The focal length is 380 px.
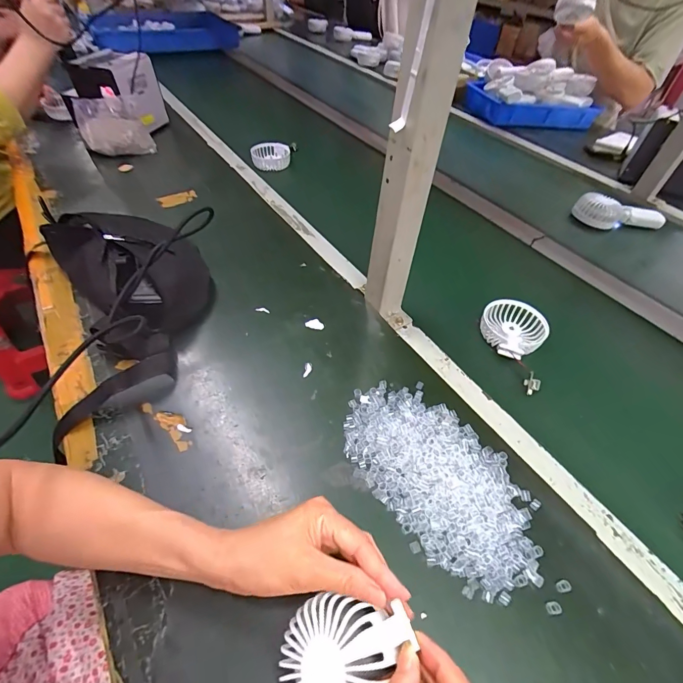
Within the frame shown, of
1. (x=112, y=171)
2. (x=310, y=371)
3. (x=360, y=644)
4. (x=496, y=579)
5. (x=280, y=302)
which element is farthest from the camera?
(x=112, y=171)

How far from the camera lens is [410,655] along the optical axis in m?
0.238

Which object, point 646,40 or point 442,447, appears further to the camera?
point 646,40

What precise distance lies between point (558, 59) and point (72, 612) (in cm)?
162.4

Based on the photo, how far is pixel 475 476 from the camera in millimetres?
375

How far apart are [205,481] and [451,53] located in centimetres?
45.9

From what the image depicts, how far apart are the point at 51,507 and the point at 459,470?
1.157 feet

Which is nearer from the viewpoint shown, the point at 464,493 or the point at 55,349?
the point at 464,493

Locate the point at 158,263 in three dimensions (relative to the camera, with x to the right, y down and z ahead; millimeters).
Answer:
(-236, -101, 488)

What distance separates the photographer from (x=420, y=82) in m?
0.341

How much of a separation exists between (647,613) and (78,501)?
0.478 m

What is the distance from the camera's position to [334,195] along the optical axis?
4.552 feet

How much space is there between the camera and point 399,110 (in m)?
0.377

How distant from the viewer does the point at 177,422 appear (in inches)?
16.45

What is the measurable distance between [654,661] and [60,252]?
0.785m

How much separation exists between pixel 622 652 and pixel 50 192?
1.028 meters

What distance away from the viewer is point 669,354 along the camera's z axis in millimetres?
673

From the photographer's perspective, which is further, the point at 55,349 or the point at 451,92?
the point at 55,349

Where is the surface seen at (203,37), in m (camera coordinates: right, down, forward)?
(-0.496, -1.092, 1.352)

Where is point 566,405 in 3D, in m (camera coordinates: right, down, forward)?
(0.467, 0.134, 0.782)

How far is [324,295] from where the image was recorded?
558 mm

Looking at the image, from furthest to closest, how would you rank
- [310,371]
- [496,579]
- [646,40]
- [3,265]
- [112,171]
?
1. [646,40]
2. [3,265]
3. [112,171]
4. [310,371]
5. [496,579]

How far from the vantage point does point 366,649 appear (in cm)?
24.4
